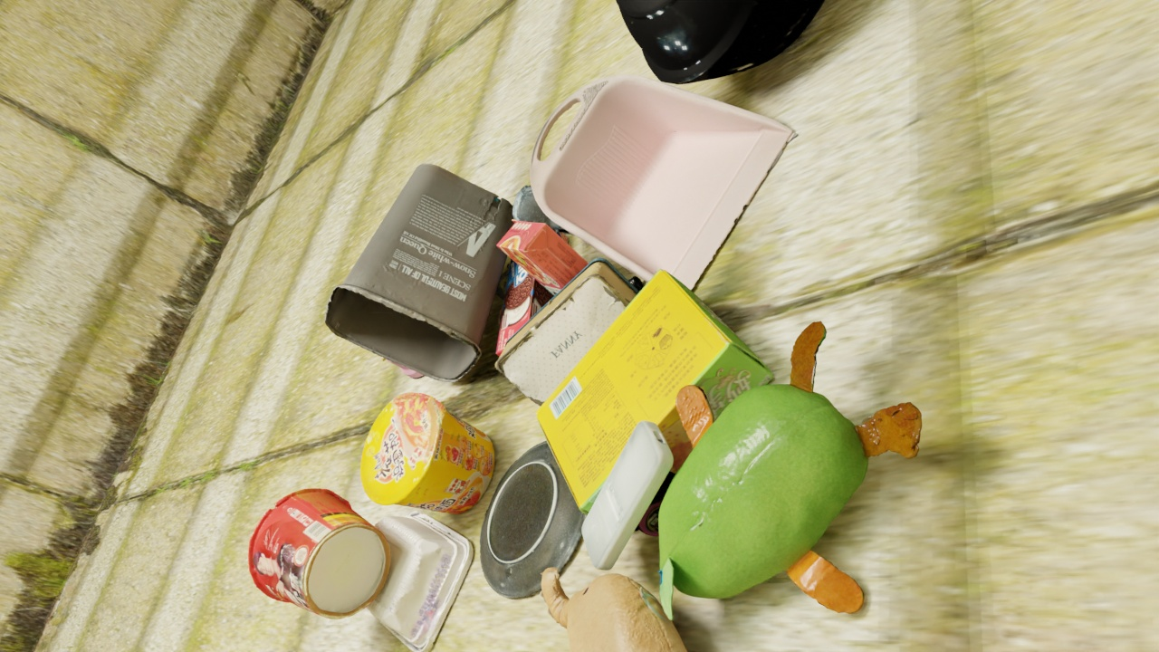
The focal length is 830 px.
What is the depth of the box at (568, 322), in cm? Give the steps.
Edge pixels: (615, 268), (513, 384)
True size across the view: about 17.2 cm
Size in the image = sqrt((615 - 513)^2 + (384 - 268)^2) = 154 px
Depth = focal length * true size / size in the image = 830 * 17.2 / 154 = 92.7 cm
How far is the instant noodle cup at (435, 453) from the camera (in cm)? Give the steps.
Edge pixels: (361, 453), (495, 453)
True size across the view: about 16.0 cm
Size in the image = 495 - 361 = 134 px
Depth = focal length * true size / size in the image = 830 * 16.0 / 134 = 99.1 cm
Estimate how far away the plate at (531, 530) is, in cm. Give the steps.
Edge pixels: (534, 445), (533, 595)
True size across the view: about 16.2 cm
Size in the image = sqrt((534 - 533)^2 + (595 - 445)^2) = 150 px
Depth = focal length * true size / size in the image = 830 * 16.2 / 150 = 89.6 cm
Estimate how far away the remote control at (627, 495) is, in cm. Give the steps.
Edge pixels: (662, 433), (589, 558)
True size across the view: about 12.4 cm
Size in the image = sqrt((662 - 589)^2 + (558 - 433)^2) = 145 px
Depth = focal length * true size / size in the image = 830 * 12.4 / 145 = 71.0 cm
